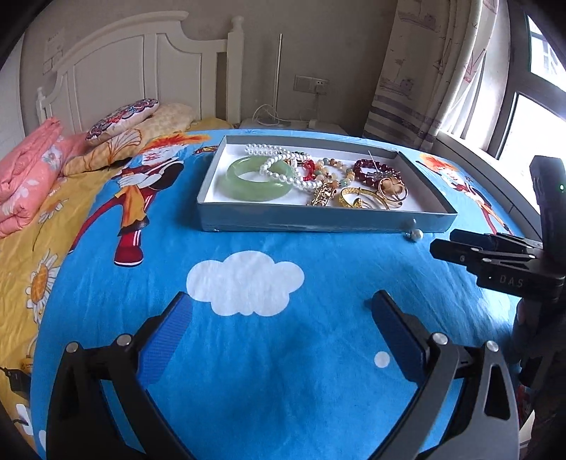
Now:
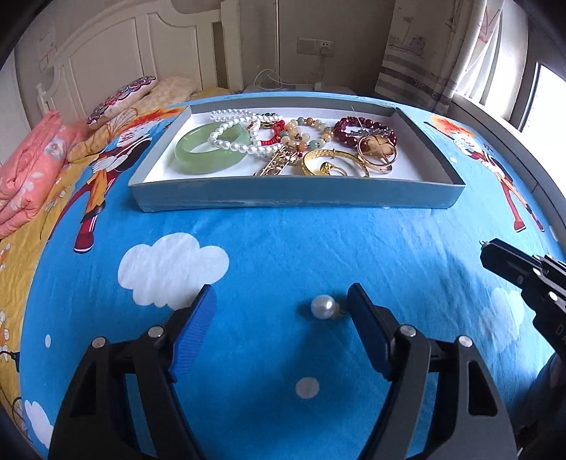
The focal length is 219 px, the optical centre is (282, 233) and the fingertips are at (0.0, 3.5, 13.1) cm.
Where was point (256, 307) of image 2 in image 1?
[334, 306]
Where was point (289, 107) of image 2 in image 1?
[312, 148]
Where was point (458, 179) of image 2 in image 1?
[452, 209]
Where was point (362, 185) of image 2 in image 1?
[387, 216]
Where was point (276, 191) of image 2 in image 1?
[329, 219]
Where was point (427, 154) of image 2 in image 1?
[426, 190]
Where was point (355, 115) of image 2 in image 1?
[367, 157]
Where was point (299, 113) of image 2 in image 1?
[322, 154]
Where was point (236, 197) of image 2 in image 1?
[299, 222]
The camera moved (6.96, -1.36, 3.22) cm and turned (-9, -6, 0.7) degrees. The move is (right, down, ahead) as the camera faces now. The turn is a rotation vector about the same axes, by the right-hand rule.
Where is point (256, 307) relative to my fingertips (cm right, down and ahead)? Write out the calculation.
Same point in image 1: (334, 306)
Lens distortion: small
With the camera's turn undone = (334, 306) rotated by (9, 6, -0.7) degrees = (357, 270)
Shift in x = 357 - 256 = 101 px
Pixels from centre = 357 - 282 = 75 px
Depth = (focal length * move right - pixels from centre * move ahead) / shift = (219 * 6.96 - 75 * 3.22) / 101 = (1524.24 - 241.5) / 101 = 1282.74 / 101 = 12.7 cm
Right of the camera: about -1.6 cm
Down from the camera: about 4.5 cm
From the fingertips = (right, down, depth) - fingertips = (-1.6, 4.5, 12.7) - (0.0, 3.5, 13.1) = (-1.6, 1.0, -0.4) cm
If I closed now, would that point be between the fingertips? yes
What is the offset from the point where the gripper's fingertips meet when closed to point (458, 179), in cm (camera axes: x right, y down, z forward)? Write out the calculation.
Same point in image 1: (452, 209)
Lens distortion: too large to triangulate
Depth by eye: about 15.1 cm
Right of the camera: about 16.6 cm
Down from the camera: about -5.0 cm
From the fingertips = (right, down, depth) - fingertips = (16.6, -5.0, 15.1) - (0.0, 3.5, 13.1) = (16.6, -8.5, 2.0) cm
If I closed now, would that point be between the fingertips? no
